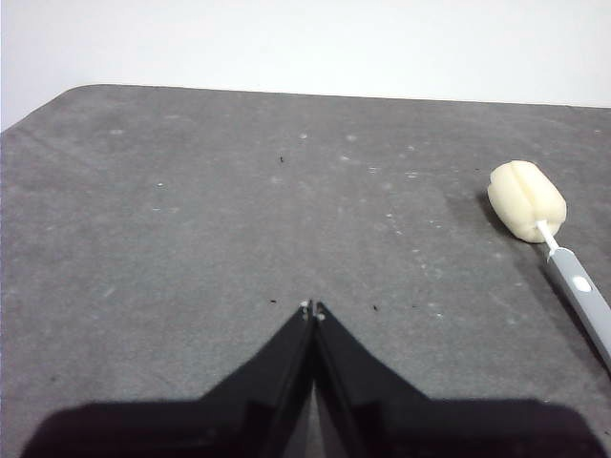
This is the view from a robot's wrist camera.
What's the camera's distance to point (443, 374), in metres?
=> I'd say 0.258 m.
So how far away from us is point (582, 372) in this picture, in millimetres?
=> Somewhere near 265 mm.
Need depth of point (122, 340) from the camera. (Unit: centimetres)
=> Maybe 26.5 cm.
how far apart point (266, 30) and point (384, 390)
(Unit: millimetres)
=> It's about 676 mm.
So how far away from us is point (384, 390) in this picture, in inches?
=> About 3.2 in.
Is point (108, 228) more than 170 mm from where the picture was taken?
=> yes
